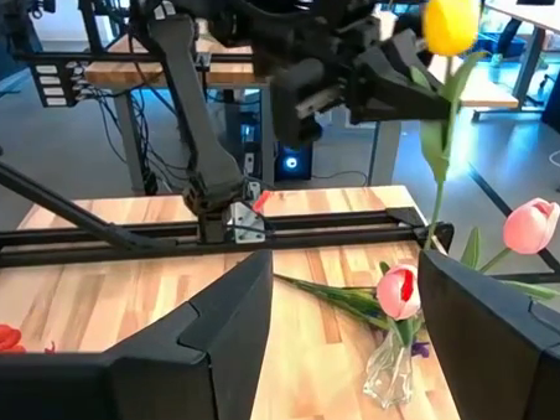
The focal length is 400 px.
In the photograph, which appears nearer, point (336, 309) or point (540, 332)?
point (540, 332)

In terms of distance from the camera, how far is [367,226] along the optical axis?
0.76 m

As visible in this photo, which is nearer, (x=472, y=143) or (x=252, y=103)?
(x=252, y=103)

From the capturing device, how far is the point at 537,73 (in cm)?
339.5

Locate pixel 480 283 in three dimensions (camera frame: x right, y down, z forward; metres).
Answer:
(0.042, 0.016, 0.082)

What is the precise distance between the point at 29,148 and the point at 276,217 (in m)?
2.61

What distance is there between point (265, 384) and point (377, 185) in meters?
1.49

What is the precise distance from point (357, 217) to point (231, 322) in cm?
71.2

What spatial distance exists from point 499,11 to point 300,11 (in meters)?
3.38

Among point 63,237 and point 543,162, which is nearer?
point 63,237

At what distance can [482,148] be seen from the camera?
2904 millimetres

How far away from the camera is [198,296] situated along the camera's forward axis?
0.260 ft

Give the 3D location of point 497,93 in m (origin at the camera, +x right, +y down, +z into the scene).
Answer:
(0.810, -0.434, 1.421)

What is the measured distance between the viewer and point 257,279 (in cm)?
8.7

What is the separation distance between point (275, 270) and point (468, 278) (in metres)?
0.60

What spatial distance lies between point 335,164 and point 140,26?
209.9 centimetres

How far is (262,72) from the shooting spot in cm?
40.1

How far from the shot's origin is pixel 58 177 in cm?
246.3

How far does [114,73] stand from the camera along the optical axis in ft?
5.00

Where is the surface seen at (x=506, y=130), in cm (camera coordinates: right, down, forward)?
(186.8, -65.5, 315.4)

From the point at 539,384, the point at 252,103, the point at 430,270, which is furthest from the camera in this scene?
the point at 252,103

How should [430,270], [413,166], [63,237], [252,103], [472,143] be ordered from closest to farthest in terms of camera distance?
[430,270] < [63,237] < [252,103] < [413,166] < [472,143]

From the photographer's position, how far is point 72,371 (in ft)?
0.12
